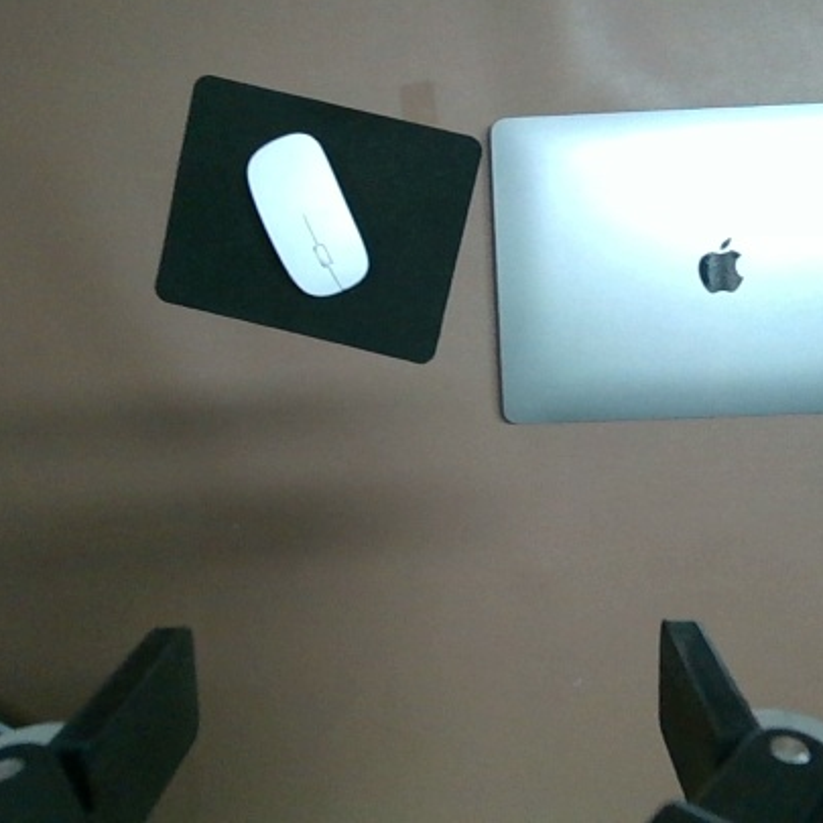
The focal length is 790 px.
<question>For a student exercise: find the displacement, in the gripper frame, from the fingertips to the silver-grey laptop. I need it in cm. Count right and down and forward as positive.</question>
<answer>(+16.5, -8.4, +38.5)</answer>
